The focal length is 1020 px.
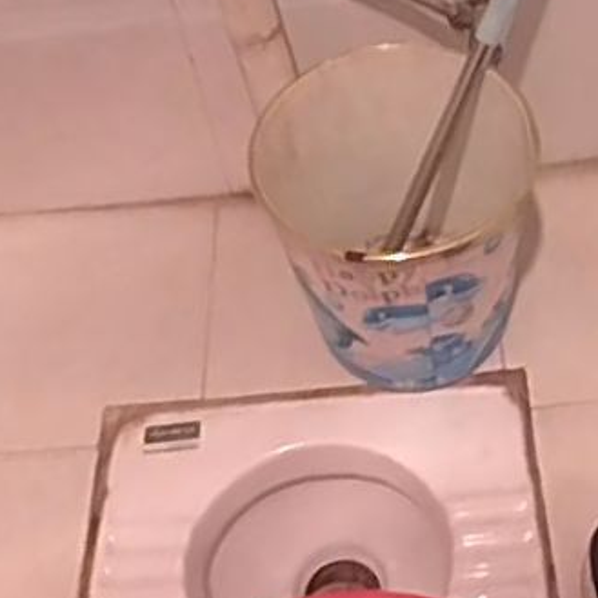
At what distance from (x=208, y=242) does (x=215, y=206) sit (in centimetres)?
5.2

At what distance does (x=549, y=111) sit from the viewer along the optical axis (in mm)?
1104

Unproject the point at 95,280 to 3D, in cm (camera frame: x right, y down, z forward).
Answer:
(-23.0, -2.3, 120.5)

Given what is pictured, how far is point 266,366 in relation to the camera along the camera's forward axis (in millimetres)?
1093

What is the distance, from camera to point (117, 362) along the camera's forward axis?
3.728 feet

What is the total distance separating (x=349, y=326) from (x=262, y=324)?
19.1 centimetres

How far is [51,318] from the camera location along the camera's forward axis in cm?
118.9

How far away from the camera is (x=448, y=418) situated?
41.30 inches

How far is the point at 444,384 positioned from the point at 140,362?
0.325 m

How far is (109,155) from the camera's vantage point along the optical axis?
1179 mm

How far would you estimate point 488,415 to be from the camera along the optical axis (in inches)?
40.70

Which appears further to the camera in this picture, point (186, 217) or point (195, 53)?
point (186, 217)

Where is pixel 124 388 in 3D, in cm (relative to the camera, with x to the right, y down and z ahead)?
(-18.1, 9.1, 111.7)

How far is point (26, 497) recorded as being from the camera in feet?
3.518

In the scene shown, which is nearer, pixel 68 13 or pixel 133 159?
pixel 68 13

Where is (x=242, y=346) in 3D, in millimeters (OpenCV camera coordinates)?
(-58, 48, 1109)

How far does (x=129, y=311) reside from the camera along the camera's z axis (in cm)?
117.1

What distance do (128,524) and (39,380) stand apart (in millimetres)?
207

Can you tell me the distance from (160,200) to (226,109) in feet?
0.538

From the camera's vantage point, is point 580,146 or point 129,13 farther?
point 580,146

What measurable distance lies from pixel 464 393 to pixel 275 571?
0.923 feet
